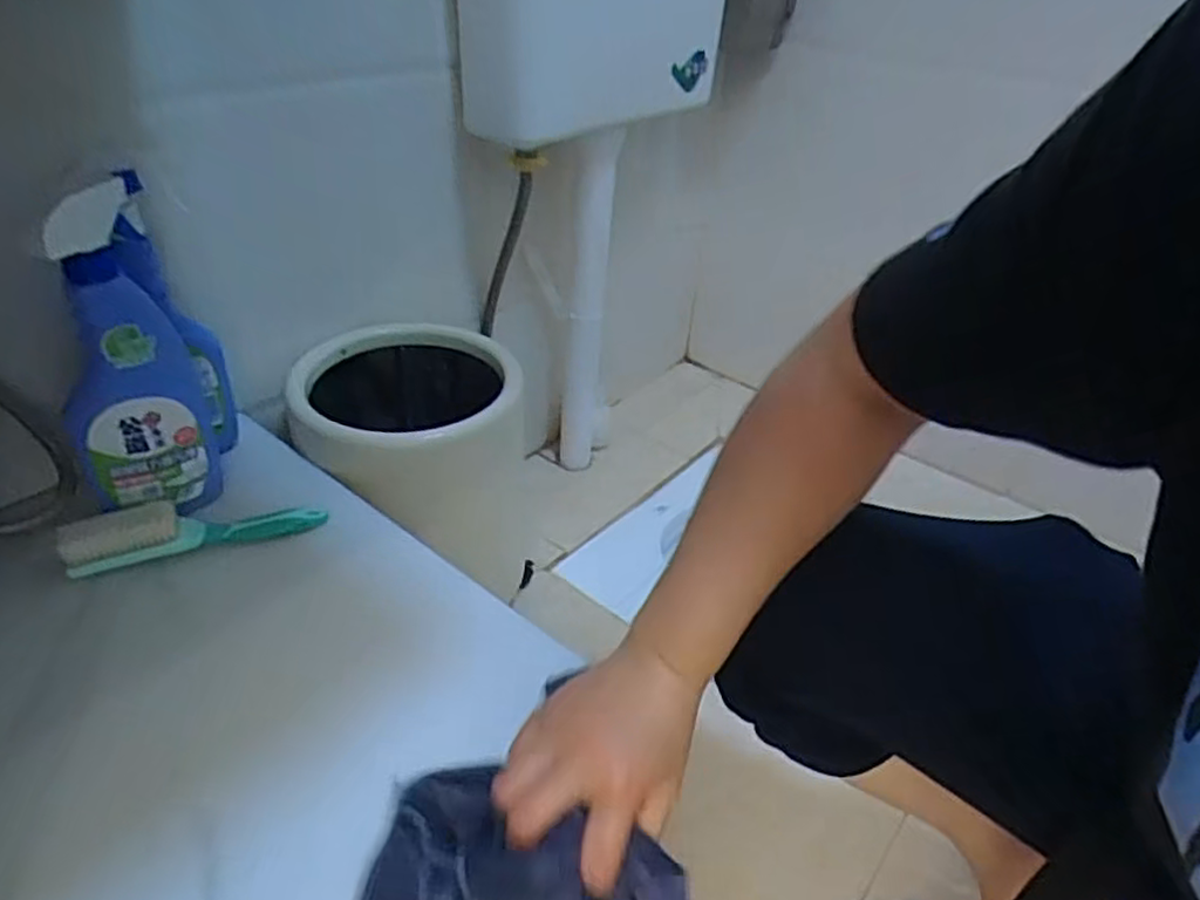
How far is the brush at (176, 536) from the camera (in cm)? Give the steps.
Edge pixels: (61, 560), (320, 508)
Physical size across the view ≈ 21.3 cm
Size in the image = √((320 − 61)² + (560 − 508)²) = 264 px
Focal length ≈ 780 px
Depth = focal length × physical size / size in the image = 780 × 21.3 / 264 = 62.9 cm
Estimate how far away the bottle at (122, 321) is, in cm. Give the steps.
Edge pixels: (132, 170), (178, 513)
Physical size across the view ≈ 26.6 cm
Size in the image = √((178 − 132)² + (513 − 170)²) = 346 px
Depth = focal length × physical size / size in the image = 780 × 26.6 / 346 = 60.0 cm
